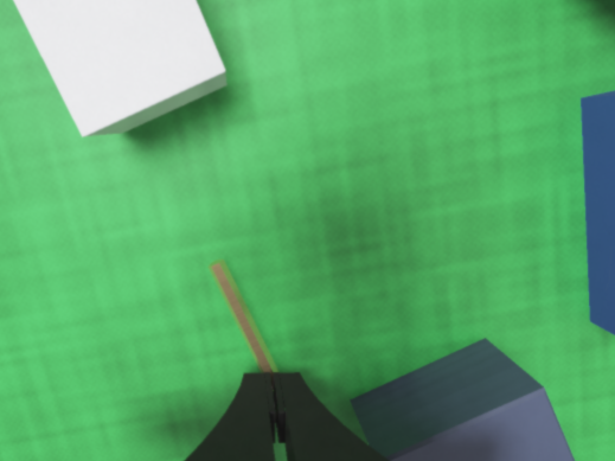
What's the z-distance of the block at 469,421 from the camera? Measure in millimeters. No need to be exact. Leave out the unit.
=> 129
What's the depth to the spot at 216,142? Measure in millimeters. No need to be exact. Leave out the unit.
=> 126
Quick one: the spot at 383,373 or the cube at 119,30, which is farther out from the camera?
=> spot at 383,373
